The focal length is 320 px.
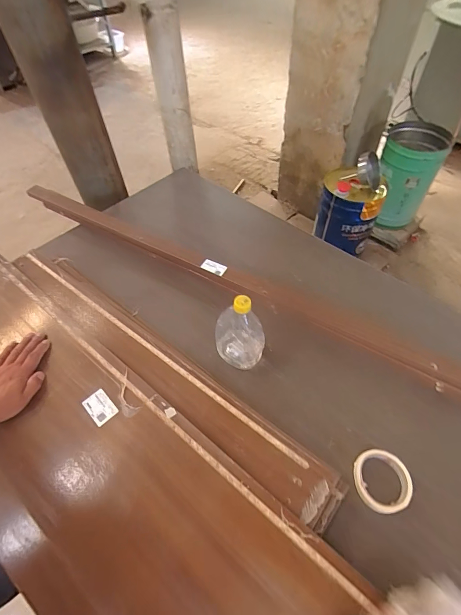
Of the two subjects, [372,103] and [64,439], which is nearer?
[64,439]

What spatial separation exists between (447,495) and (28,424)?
2.406 feet

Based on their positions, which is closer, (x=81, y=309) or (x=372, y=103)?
(x=81, y=309)

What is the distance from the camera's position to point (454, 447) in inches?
23.57

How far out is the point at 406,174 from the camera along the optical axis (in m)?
1.517

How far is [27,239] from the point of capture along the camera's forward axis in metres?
2.000

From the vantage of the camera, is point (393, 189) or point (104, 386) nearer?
point (104, 386)

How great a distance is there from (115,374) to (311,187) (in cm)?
155.9

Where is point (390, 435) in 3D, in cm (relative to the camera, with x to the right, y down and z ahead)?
(30.4, 24.5, 61.9)

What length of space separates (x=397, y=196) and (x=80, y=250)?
1470 millimetres

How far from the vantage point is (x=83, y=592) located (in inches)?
17.21

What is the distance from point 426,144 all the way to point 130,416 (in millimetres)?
1745

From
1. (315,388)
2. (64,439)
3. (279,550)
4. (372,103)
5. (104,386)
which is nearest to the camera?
(279,550)

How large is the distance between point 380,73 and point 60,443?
173.6 cm

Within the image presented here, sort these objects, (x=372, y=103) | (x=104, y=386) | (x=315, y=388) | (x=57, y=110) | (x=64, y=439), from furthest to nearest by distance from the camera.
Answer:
(x=372, y=103), (x=57, y=110), (x=315, y=388), (x=104, y=386), (x=64, y=439)

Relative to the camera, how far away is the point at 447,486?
56.4cm

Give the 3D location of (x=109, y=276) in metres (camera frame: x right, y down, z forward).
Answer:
(-0.319, -0.082, 0.858)

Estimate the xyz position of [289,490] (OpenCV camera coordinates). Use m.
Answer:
(0.092, 0.288, 0.511)

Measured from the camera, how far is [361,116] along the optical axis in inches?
56.95

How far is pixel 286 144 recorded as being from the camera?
5.808 ft

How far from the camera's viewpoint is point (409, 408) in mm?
639

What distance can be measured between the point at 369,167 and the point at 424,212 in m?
0.877

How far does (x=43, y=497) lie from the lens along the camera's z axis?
500 mm
